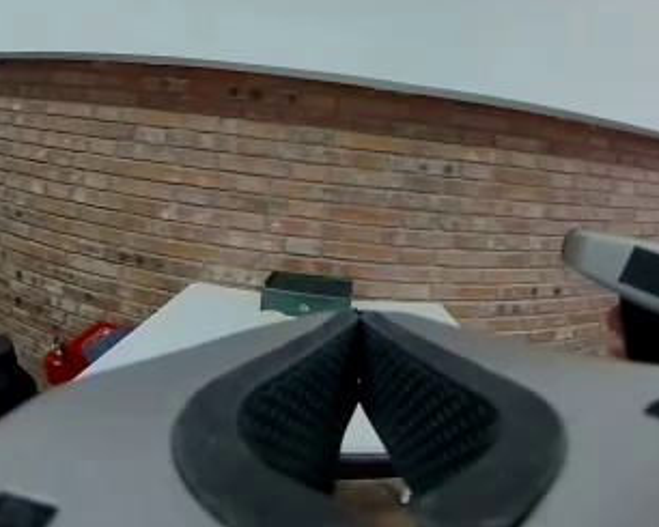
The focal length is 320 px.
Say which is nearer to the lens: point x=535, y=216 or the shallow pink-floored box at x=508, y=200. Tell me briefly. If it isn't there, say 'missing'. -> missing
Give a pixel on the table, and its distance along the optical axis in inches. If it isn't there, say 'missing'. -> x=186, y=328, 31.0 in
